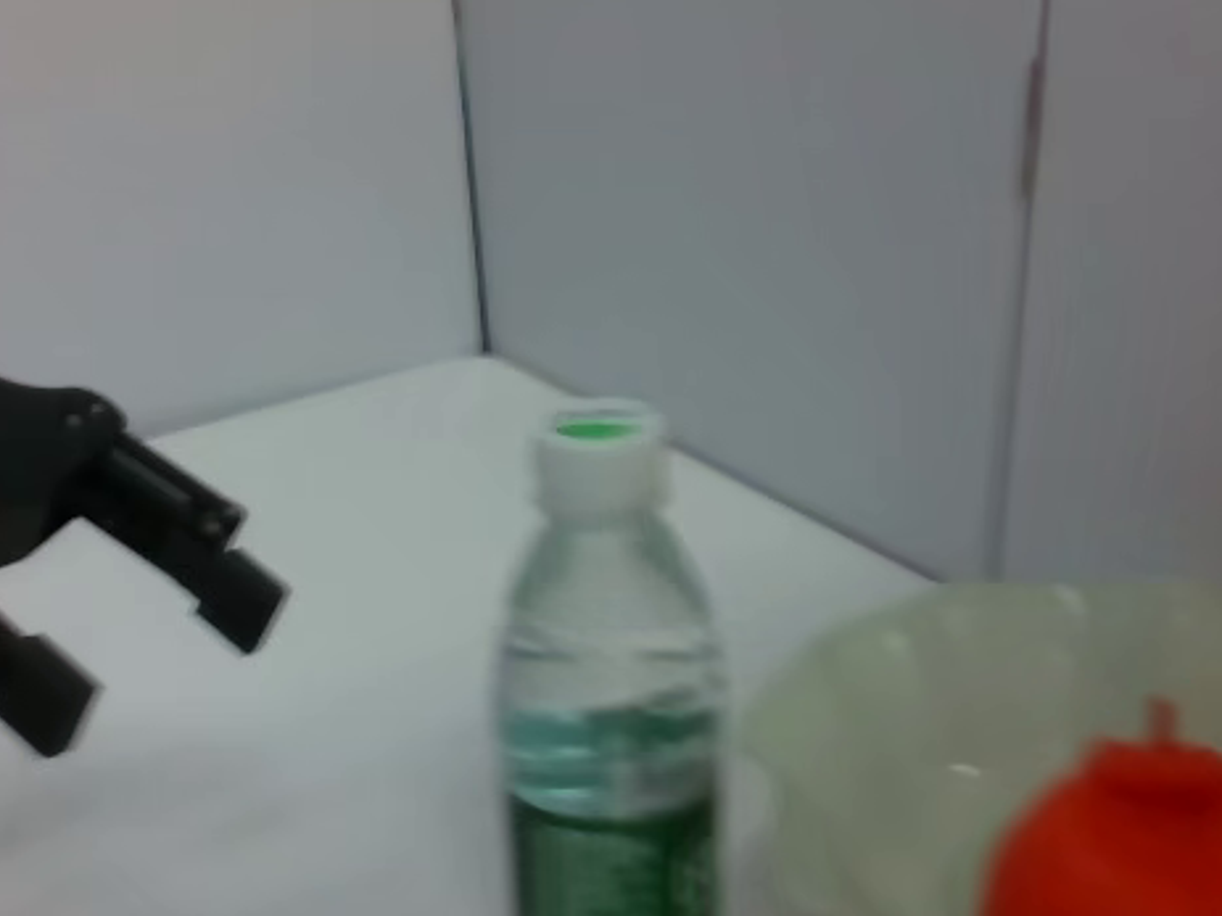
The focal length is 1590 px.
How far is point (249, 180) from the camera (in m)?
0.851
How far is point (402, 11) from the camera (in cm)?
85.6
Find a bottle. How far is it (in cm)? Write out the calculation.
Pixel: (611, 679)
Edges: (500, 728), (721, 728)
Apparent size = 721 − 500 = 221 px
Actual size ≈ 5.6 cm
Distance = focal length × actual size / apparent size = 1590 × 5.6 / 221 = 40.3 cm
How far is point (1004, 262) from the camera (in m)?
0.576
